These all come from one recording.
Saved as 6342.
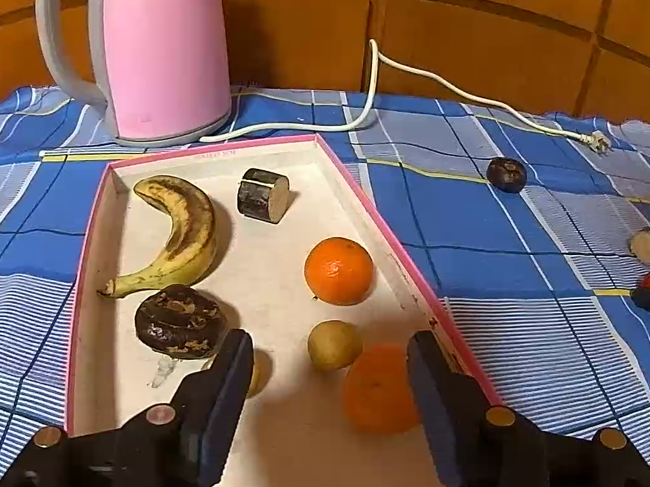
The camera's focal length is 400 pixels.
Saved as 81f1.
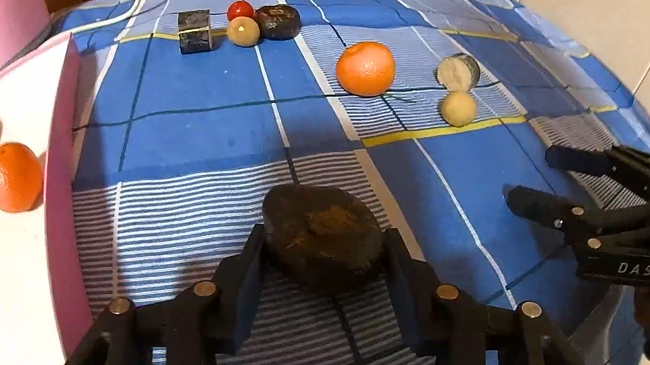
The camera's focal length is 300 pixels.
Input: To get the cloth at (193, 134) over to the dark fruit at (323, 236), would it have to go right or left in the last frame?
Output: right
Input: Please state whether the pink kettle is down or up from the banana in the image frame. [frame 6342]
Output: up
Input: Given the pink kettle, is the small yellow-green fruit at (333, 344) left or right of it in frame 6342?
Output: right
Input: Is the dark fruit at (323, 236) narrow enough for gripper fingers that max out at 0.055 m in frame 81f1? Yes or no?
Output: Yes
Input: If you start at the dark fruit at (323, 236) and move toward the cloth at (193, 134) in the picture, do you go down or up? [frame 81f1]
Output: up
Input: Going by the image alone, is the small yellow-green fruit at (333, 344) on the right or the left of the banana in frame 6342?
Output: right
